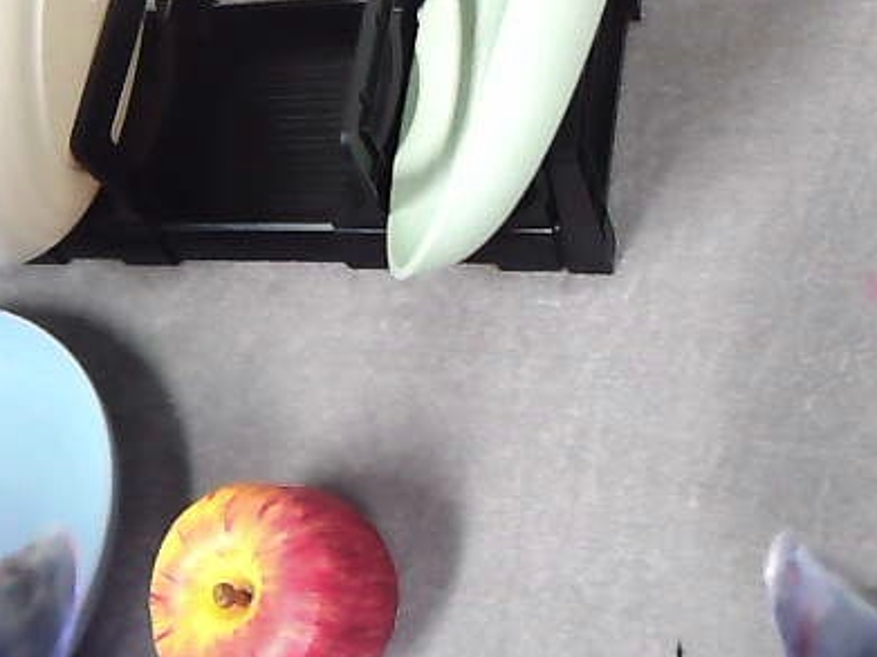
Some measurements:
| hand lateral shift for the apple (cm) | left 4.4 |
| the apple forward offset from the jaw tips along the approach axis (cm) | 13.1 |
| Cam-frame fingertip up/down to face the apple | down |
